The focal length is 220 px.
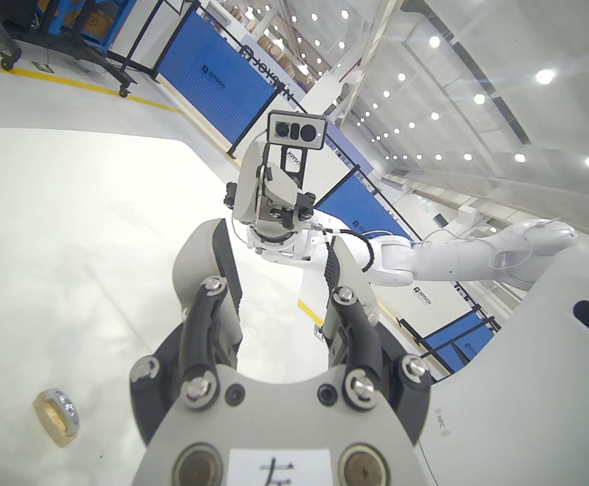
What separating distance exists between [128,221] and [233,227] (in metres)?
0.255

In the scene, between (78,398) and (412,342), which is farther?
(412,342)

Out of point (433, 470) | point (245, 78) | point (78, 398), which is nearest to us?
point (78, 398)

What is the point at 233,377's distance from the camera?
0.064m

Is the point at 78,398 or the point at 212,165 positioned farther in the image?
the point at 212,165

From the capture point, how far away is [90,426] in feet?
0.603

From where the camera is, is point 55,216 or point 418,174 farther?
point 418,174

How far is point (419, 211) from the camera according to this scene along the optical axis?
577.6cm

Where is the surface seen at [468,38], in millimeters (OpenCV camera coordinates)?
(2885, -3257, 3094)

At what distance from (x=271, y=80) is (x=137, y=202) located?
3.160 metres

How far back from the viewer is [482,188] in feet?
16.357

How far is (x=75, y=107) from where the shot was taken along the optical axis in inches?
56.16

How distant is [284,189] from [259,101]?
332.4 centimetres

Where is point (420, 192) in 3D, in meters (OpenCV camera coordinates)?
(3.704, -1.437, 5.986)

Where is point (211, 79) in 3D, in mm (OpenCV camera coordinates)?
(-998, -2201, 2846)

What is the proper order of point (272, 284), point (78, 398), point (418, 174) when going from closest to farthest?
point (78, 398) < point (272, 284) < point (418, 174)

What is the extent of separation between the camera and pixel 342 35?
16.618 feet

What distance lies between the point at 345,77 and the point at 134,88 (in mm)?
4501

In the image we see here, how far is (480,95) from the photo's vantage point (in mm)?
3740

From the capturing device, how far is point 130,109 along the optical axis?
1.955m

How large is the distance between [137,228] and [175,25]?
11.844 feet

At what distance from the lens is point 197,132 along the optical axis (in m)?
2.841

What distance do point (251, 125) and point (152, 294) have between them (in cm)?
326.4
